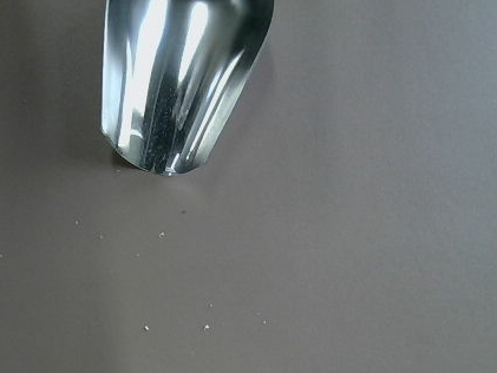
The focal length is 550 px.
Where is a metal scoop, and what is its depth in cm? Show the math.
Pixel: (178, 77)
Edges: (101, 79), (245, 81)
Apparent size = √((245 - 101)² + (81 - 79)²) = 144 px
Real size ≈ 8.7 cm
Depth = focal length · real size / apparent size = 550 · 8.7 / 144 = 33.2 cm
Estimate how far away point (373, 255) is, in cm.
35.7
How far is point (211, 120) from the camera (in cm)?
34.0
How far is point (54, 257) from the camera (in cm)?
35.9
